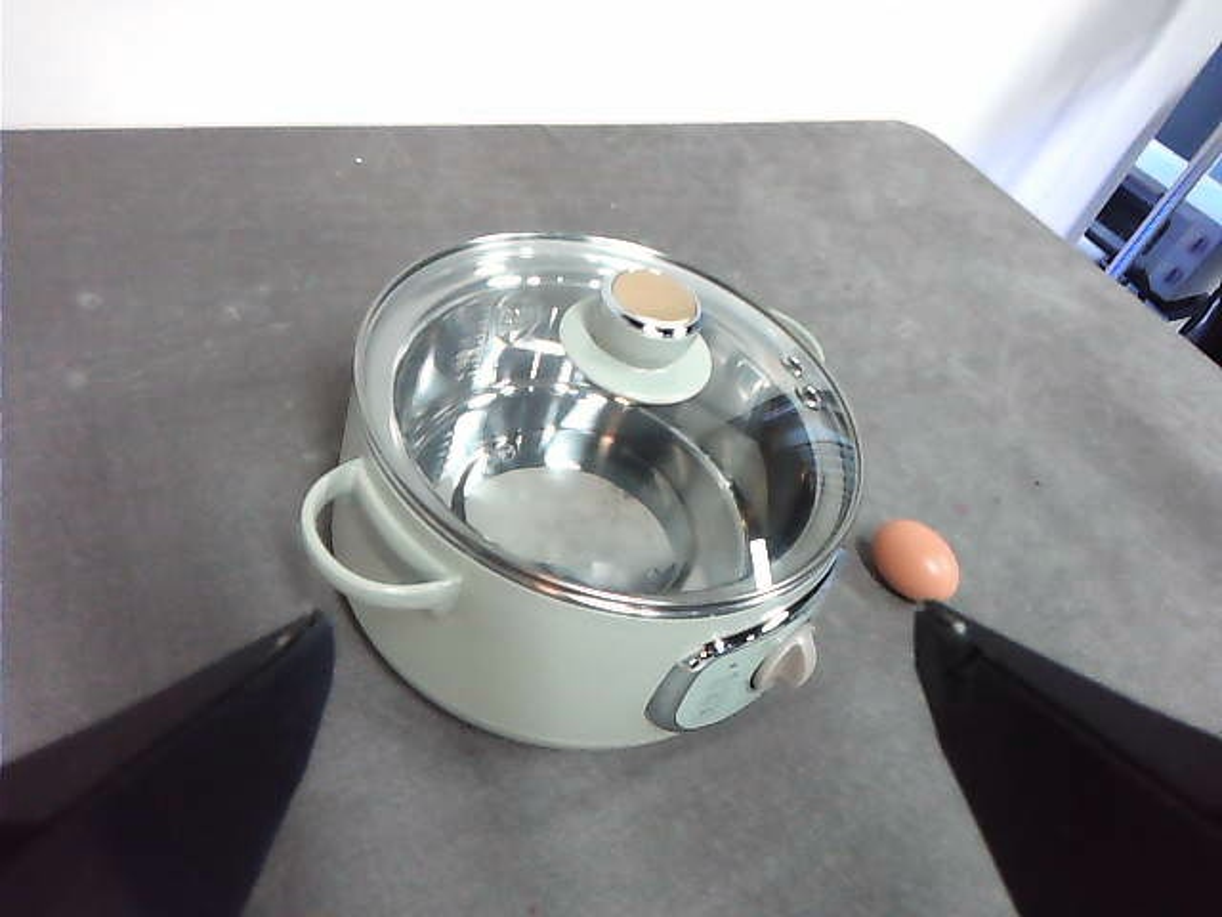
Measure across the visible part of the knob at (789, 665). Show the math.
Actual size ≈ 3.2 cm
Edges: (765, 690), (814, 642)
Size in the image = sqrt((814 - 765)^2 + (690 - 642)^2) = 69 px
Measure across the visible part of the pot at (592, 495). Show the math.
Actual size ≈ 21.9 cm
Edges: (349, 418), (834, 575)
Size in the image = sqrt((834 - 349)^2 + (575 - 418)^2) = 510 px
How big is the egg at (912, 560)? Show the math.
Actual size ≈ 4.7 cm
Edges: (875, 560), (955, 560)
Size in the image = 955 - 875 = 80 px
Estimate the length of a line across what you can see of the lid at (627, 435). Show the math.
Actual size ≈ 23.6 cm
Edges: (370, 313), (841, 538)
Size in the image = sqrt((841 - 370)^2 + (538 - 313)^2) = 522 px
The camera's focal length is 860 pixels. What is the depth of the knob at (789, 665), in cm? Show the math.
Distance from the camera = focal length * actual size / size in the image = 860 * 3.2 / 69 = 39.9 cm
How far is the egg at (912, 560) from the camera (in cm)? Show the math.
Distance from the camera = focal length * actual size / size in the image = 860 * 4.7 / 80 = 50.5 cm
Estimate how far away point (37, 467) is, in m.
0.455
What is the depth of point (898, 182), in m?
0.976
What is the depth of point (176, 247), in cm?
59.7
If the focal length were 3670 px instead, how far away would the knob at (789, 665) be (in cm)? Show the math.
Distance from the camera = focal length * actual size / size in the image = 3670 * 3.2 / 69 = 170.2 cm
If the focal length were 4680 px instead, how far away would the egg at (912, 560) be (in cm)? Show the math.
Distance from the camera = focal length * actual size / size in the image = 4680 * 4.7 / 80 = 274.9 cm
